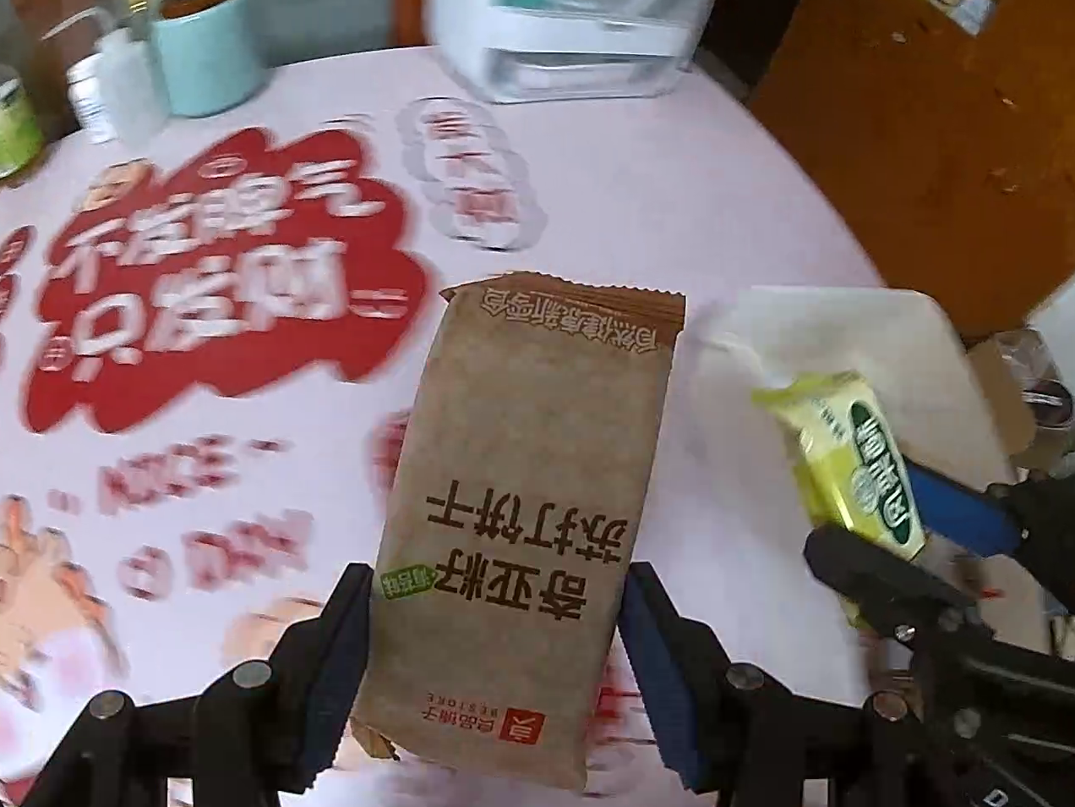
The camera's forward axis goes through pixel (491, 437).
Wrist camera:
**Question:** Give three numbers, x, y, z, in centimeters: the position of the beige cracker packet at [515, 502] relative to the camera, with axes x right, y down, z forward.
**Answer:** (0.6, 1.3, 11.6)

